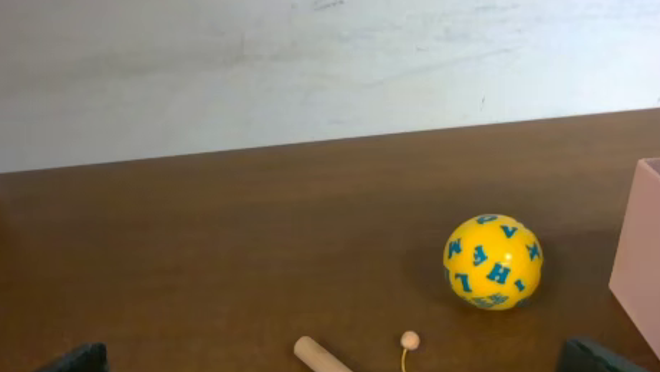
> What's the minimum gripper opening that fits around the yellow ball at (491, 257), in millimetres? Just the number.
65
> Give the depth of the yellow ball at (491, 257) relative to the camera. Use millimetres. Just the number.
314
